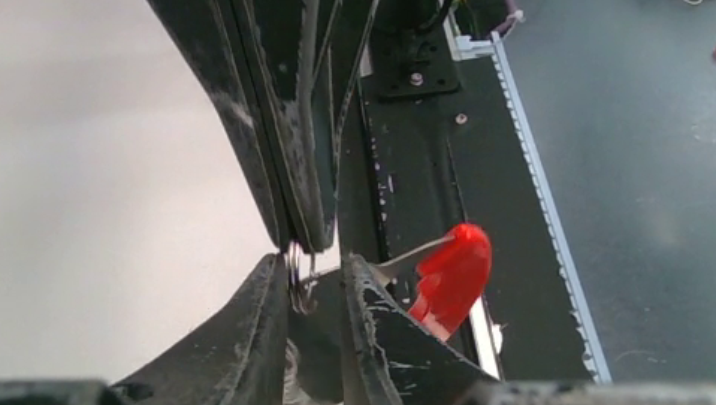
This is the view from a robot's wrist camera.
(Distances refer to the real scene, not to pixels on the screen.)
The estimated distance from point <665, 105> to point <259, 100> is 50.2 cm.
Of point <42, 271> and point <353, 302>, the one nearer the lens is point <353, 302>.
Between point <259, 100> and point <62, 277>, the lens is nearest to point <259, 100>.
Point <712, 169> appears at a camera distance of 50.4 cm.
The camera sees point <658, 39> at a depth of 58.1 cm.
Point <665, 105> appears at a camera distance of 54.0 cm.
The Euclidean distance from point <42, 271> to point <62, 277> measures 1.7 cm.
